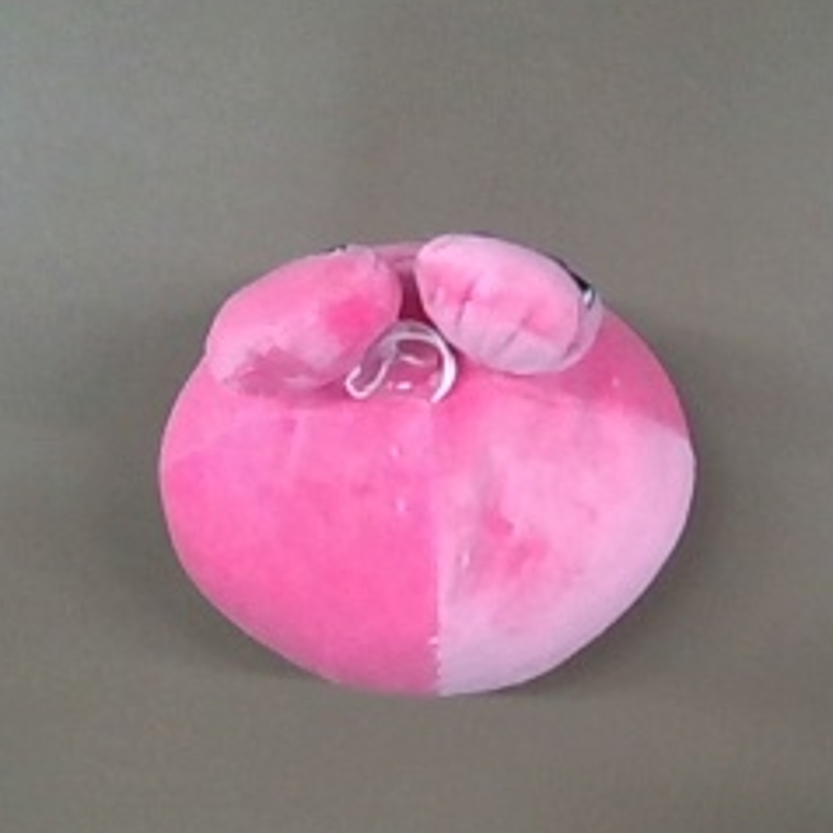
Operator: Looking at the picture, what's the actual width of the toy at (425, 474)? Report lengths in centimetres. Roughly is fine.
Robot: ~18 centimeters
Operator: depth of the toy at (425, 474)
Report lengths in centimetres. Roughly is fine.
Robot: ~42 centimeters
